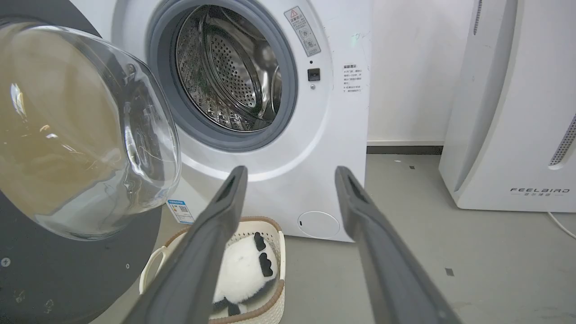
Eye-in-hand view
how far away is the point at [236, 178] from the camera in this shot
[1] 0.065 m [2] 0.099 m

2

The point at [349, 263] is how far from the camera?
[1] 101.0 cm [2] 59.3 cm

2

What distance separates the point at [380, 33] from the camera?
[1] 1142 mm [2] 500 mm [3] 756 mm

3

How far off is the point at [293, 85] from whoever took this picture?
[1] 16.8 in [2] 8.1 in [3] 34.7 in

1

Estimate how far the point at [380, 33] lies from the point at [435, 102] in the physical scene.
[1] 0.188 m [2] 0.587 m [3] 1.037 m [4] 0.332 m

4

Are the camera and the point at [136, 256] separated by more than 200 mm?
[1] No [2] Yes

2

